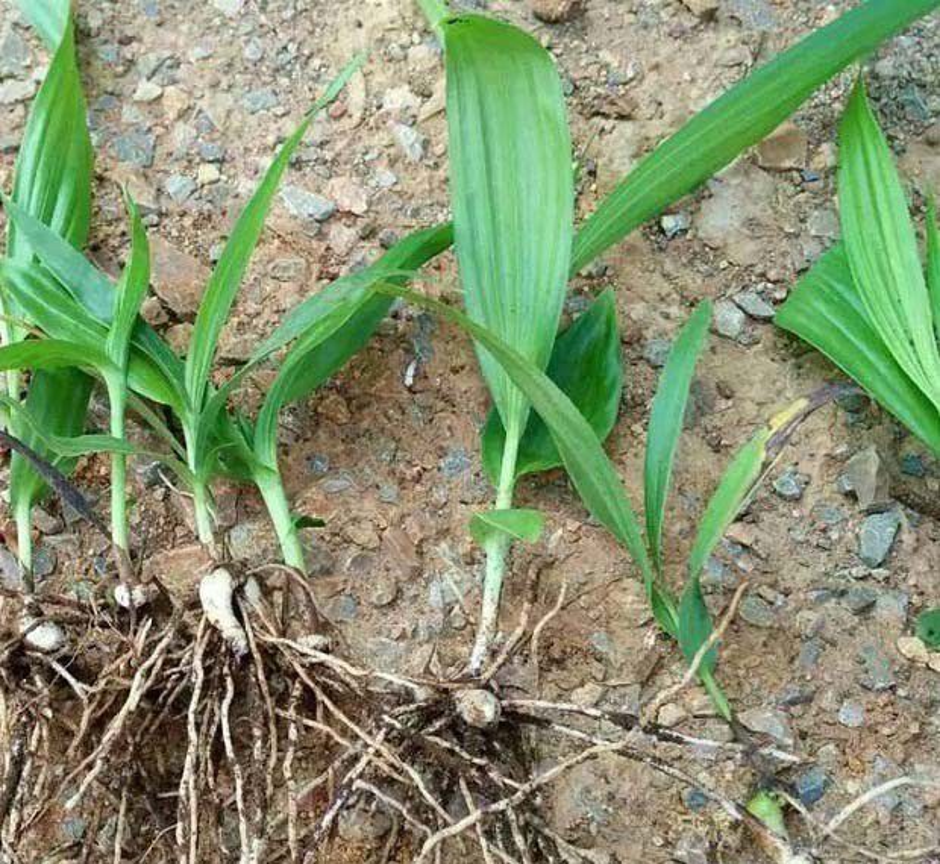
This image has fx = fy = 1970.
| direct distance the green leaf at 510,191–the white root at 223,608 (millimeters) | 150 |
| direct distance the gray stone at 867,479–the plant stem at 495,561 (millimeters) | 121 |
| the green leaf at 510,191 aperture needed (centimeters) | 3.5 |
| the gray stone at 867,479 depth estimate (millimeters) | 608 |
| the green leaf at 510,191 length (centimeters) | 12.2 |
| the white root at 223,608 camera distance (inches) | 22.5 |
